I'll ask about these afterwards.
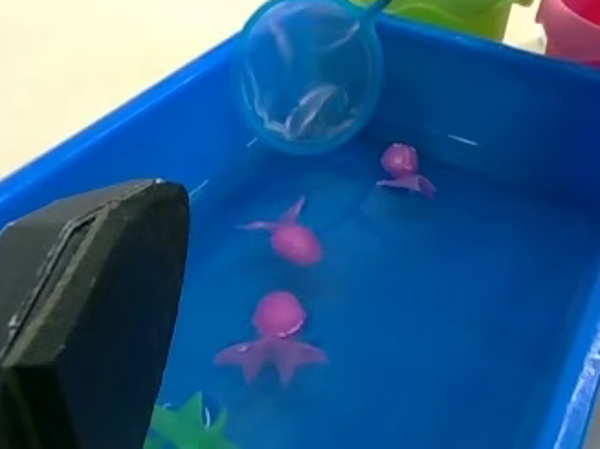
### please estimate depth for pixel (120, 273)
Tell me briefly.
About 0.072 m.

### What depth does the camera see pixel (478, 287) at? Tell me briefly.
I'd say 0.283 m.

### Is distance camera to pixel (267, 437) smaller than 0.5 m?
yes

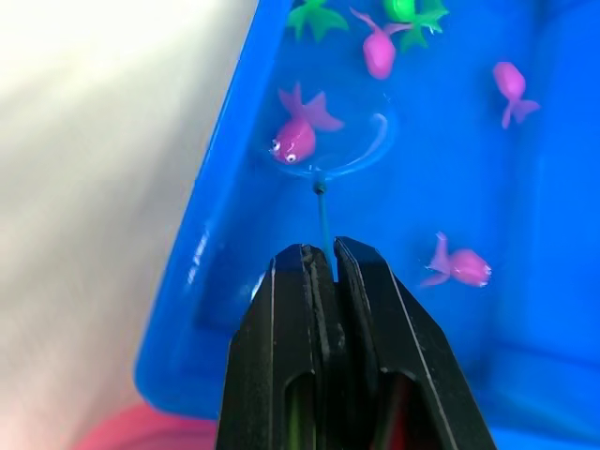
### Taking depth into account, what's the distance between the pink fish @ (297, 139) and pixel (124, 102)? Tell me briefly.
It comes to 0.075 m.

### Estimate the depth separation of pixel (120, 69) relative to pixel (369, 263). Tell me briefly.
Looks like 0.082 m.

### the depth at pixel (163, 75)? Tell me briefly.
Maybe 0.160 m.

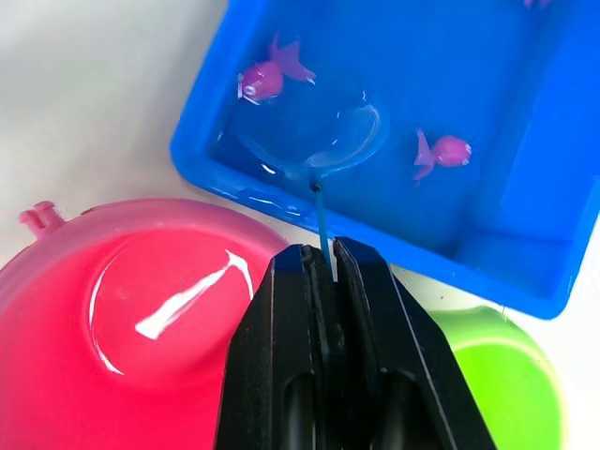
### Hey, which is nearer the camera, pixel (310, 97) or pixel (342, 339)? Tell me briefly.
That would be pixel (342, 339).

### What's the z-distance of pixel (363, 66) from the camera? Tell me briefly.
0.205 m from the camera.

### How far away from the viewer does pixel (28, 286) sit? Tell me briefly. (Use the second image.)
That's 0.130 m.

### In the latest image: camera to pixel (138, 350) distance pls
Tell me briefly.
I'd say 0.183 m.

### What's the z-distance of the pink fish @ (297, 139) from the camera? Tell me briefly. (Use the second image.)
Close to 0.153 m.

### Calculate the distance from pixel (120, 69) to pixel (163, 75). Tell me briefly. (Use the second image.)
Around 0.018 m.

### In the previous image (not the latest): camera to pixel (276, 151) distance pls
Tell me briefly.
0.155 m, roughly.

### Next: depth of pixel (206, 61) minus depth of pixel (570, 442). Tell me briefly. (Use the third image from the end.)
It's 0.146 m deeper.

